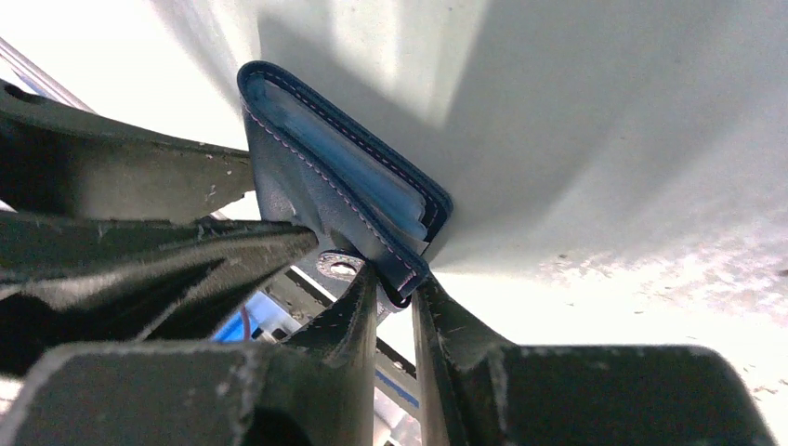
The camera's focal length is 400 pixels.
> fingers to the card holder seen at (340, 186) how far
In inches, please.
The gap between the jaw tips and the card holder seen at (340, 186) is about 1.9 inches.
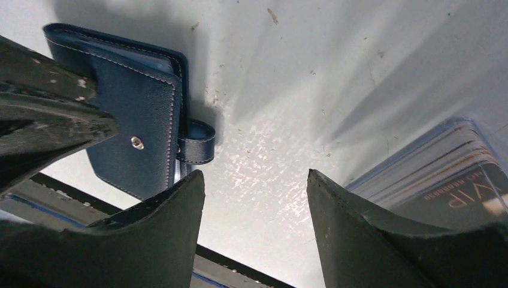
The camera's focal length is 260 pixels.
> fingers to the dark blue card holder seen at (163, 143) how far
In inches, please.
The gap between the jaw tips and the dark blue card holder seen at (163, 143) is about 2.2 inches.
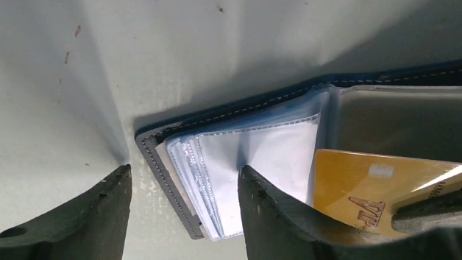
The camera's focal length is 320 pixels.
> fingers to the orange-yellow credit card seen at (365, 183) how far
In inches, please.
The gap between the jaw tips and the orange-yellow credit card seen at (365, 183) is about 3.2 inches.
